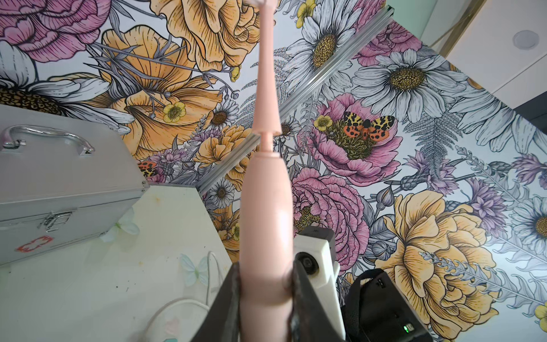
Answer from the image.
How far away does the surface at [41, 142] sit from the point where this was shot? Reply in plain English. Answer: 0.278m or so.
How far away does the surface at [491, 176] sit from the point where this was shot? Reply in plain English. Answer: 0.524m or so.
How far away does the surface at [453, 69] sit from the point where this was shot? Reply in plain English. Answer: 0.587m or so.
